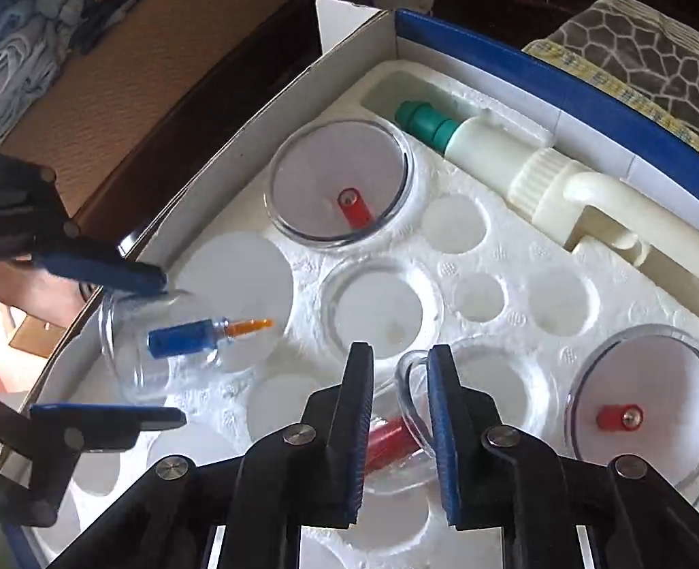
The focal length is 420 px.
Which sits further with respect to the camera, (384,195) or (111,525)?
(384,195)

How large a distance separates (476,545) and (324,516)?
4.08 inches

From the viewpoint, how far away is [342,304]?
0.593 feet

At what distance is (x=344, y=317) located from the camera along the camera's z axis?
0.587 ft

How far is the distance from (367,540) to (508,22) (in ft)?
3.415

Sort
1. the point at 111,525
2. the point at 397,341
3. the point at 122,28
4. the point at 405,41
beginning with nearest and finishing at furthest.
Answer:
the point at 111,525 → the point at 397,341 → the point at 405,41 → the point at 122,28

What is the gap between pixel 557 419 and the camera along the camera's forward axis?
0.470ft

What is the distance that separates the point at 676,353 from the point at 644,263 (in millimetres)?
43

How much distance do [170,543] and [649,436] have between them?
0.167 m

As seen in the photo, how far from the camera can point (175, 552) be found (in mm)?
56

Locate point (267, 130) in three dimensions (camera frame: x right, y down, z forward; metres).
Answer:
(-0.044, -0.078, 0.201)

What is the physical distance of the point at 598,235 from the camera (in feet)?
0.519

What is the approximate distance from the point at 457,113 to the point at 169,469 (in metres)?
0.201

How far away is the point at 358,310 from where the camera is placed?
0.179m

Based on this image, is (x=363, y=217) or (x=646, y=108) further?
(x=646, y=108)

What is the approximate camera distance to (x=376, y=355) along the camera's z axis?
17.1 cm

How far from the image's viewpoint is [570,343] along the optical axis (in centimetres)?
15.1

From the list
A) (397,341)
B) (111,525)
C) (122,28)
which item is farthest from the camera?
(122,28)

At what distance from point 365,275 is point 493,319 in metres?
0.058

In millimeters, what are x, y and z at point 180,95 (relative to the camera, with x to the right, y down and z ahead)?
(-244, -253, 503)

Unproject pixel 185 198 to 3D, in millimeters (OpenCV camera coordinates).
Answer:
(-83, -41, 194)

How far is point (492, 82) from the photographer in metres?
0.188
